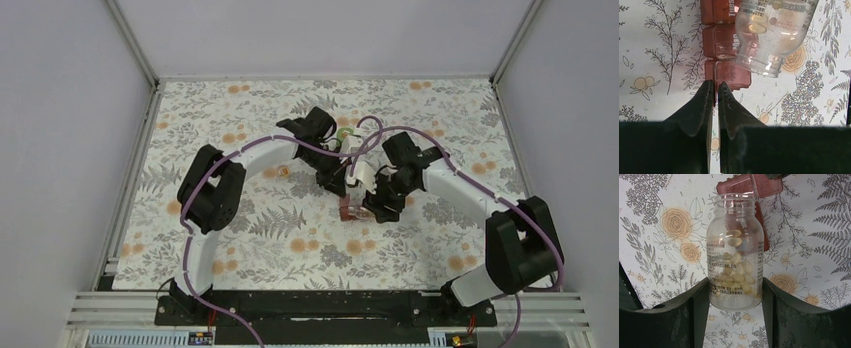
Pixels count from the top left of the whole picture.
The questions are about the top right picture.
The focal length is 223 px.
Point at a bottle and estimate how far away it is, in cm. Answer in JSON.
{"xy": [782, 4], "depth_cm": 13.5}
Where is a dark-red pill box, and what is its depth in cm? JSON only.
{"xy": [718, 36], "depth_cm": 17.7}
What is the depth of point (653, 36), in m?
0.19
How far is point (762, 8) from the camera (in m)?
0.14
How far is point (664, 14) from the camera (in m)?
0.19
